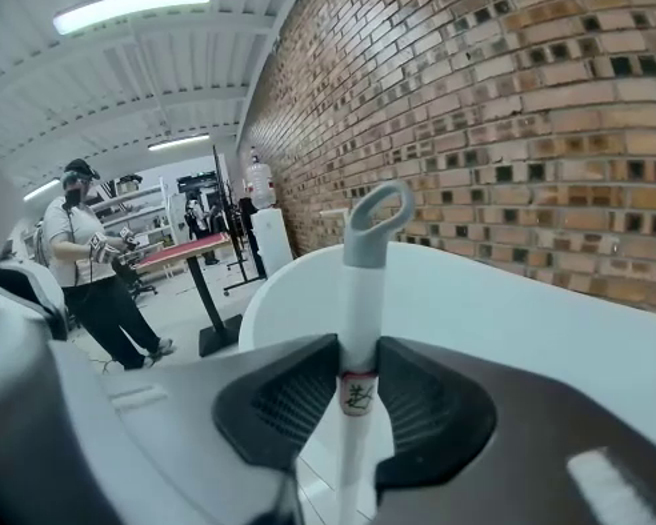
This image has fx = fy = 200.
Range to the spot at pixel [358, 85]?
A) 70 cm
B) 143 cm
A)
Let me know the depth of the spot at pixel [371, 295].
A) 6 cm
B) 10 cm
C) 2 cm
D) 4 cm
B)
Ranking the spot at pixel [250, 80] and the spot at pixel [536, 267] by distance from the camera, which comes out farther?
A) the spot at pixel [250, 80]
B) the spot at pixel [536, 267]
A)
